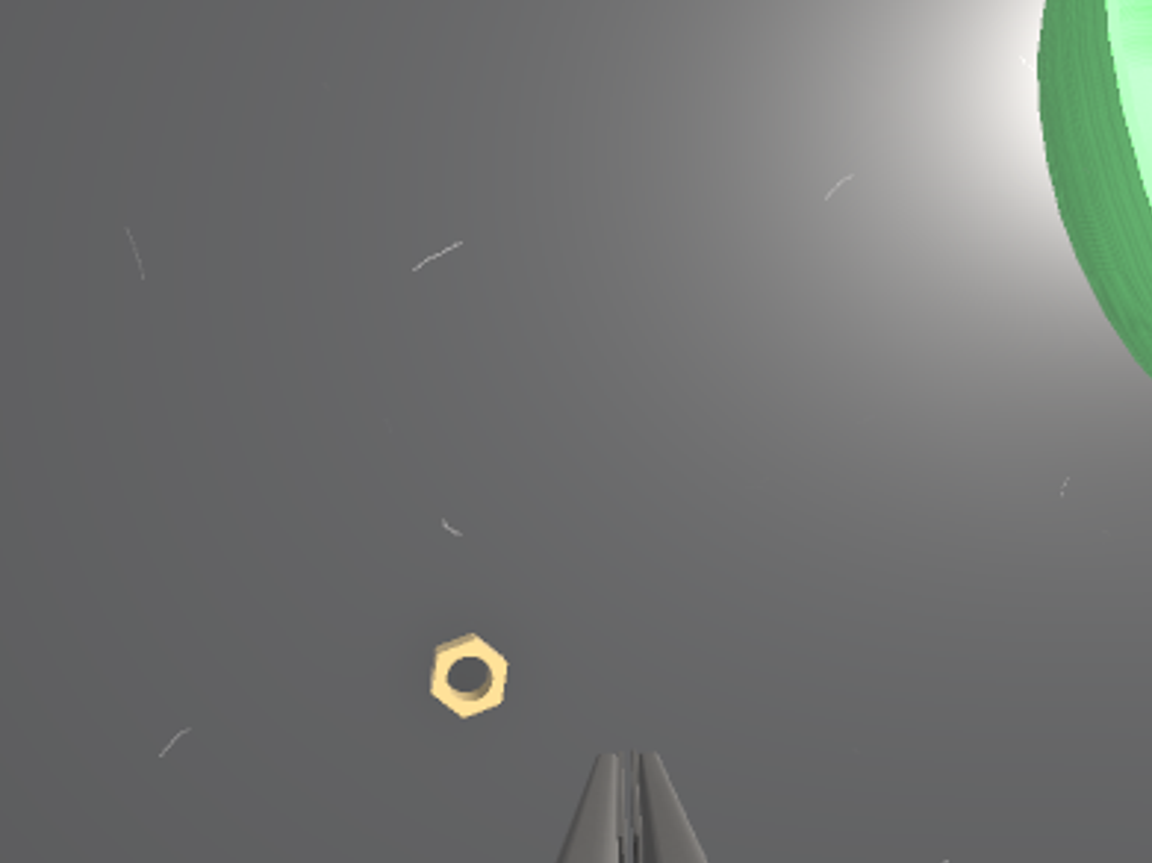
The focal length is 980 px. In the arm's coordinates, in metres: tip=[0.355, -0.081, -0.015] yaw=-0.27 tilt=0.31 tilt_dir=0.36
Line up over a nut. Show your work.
Nut: at (478, 696)
Spot straight below the gripper: (537, 687)
Error right in the image ≈ -0.012 m
Error up in the image ≈ 0.000 m
Image right, in the arm's axes = (cos(yaw), sin(yaw)) = (cos(-0.27), sin(-0.27)) = (0.964, -0.267)
Image up, in the arm's axes = (-sin(yaw), cos(yaw)) = (0.267, 0.964)
Move = error right × image right + error up × image up = -0.012 × (0.964, -0.267) + 0.000 × (0.267, 0.964) = (-0.012, 0.003) m
New position = tip + move = (0.355, -0.081) + (-0.012, 0.003) = (0.343, -0.078) m
Distance to move = √((-0.012)² + 0.003²) = 0.012 m
Lined up already (within 0.02 m)? 0.012 < 0.02, so yes
